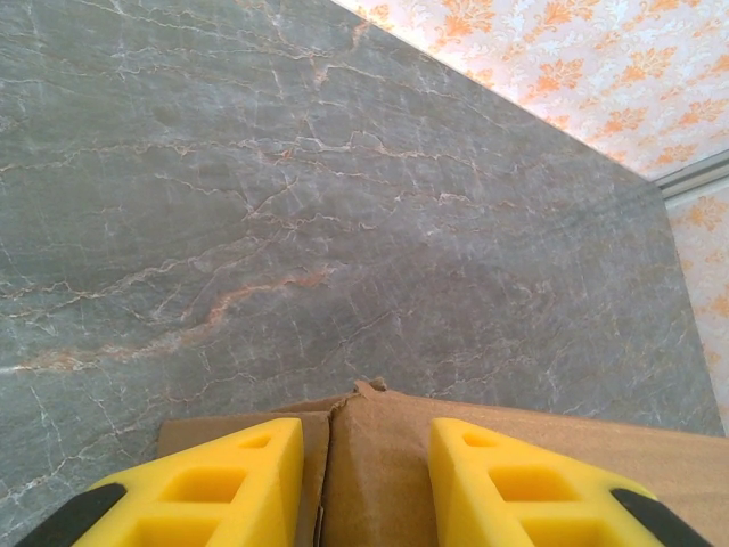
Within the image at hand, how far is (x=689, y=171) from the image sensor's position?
2.207 feet

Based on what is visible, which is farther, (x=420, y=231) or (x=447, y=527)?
(x=420, y=231)

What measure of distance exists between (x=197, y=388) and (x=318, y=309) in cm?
8.6

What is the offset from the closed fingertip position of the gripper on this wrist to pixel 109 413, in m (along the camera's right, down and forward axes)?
(-0.117, 0.029, 0.112)

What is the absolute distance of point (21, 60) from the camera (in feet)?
0.743

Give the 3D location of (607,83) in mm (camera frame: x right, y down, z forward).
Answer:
(286, -219, 511)

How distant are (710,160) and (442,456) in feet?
2.577

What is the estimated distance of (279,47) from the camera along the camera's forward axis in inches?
12.87

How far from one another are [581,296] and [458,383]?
212 millimetres

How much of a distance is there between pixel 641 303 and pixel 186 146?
1.744 ft

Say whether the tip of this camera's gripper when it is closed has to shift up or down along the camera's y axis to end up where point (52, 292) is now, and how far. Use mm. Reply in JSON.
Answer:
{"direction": "up", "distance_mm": 26}

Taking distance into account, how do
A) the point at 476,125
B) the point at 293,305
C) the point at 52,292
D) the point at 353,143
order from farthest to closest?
the point at 476,125 > the point at 353,143 > the point at 293,305 > the point at 52,292

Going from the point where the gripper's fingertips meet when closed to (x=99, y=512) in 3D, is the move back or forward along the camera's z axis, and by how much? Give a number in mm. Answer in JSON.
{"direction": "back", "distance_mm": 35}

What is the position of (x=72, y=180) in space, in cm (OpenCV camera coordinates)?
(-14.5, -4.7, 22.4)

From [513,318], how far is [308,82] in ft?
0.841

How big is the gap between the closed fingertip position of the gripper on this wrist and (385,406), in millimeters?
8

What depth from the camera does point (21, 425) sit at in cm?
18.7

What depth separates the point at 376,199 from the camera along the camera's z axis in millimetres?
338

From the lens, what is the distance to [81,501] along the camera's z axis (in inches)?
2.40

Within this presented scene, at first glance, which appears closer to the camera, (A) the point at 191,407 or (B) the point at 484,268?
(A) the point at 191,407

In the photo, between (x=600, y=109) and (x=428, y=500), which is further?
(x=600, y=109)

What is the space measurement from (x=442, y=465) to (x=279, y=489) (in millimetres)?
29

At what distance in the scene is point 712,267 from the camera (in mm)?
641

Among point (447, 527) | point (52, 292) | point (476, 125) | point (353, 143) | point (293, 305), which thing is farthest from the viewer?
point (476, 125)

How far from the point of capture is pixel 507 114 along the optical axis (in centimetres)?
48.3

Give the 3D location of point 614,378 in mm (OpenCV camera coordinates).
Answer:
(262, 107, 456)

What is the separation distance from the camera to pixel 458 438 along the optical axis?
80 millimetres
